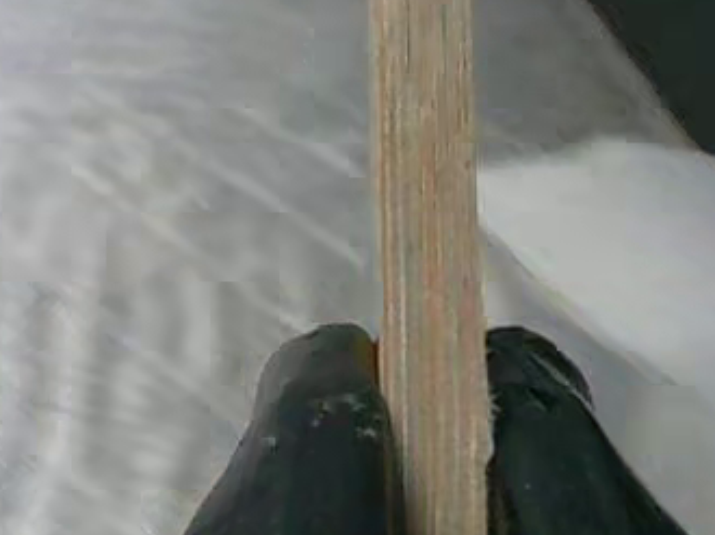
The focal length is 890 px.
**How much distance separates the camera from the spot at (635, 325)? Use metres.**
That's 0.451 metres.

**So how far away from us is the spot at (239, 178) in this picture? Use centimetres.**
That's 72.6 centimetres.

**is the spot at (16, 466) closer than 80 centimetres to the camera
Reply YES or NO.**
YES

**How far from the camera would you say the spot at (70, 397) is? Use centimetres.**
Approximately 51.6 centimetres.

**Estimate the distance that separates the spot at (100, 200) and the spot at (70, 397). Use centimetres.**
Somewhere around 19.8 centimetres.

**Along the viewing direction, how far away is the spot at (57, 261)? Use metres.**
Estimated at 0.605 metres.

